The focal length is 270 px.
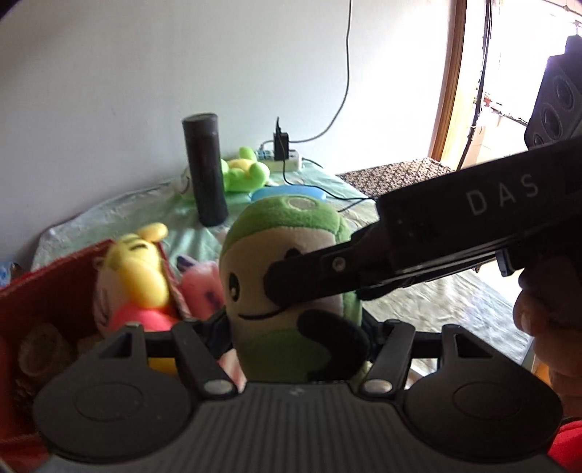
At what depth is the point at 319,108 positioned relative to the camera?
81.1 centimetres

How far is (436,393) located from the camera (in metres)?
0.055

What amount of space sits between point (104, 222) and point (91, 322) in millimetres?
318

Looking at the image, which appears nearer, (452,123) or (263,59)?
(263,59)

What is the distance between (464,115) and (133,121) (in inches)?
63.63

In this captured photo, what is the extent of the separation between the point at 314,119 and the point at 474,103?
120.2 centimetres

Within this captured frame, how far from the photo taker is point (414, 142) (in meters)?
1.214

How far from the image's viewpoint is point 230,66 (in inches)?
22.60

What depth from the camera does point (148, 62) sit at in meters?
0.450

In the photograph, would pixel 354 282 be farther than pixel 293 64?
No

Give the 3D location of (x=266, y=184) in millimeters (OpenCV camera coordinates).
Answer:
(-79, -137, 630)

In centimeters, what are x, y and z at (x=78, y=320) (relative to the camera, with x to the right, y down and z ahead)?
(-28.4, 10.0, 24.8)

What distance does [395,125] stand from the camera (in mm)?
1068

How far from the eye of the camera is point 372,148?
1.065 metres

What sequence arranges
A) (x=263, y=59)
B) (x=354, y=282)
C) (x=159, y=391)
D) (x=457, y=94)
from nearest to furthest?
(x=159, y=391) < (x=354, y=282) < (x=263, y=59) < (x=457, y=94)

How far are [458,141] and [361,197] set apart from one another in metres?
1.212

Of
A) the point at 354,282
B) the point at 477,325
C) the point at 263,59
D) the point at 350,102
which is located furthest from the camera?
the point at 350,102

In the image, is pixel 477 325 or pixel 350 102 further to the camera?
pixel 350 102

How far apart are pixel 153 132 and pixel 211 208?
300 millimetres

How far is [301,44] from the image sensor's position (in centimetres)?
63.8

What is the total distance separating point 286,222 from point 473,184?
0.078m

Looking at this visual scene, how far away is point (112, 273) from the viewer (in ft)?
0.639

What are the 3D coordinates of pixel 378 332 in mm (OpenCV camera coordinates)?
(34, 39, 108)
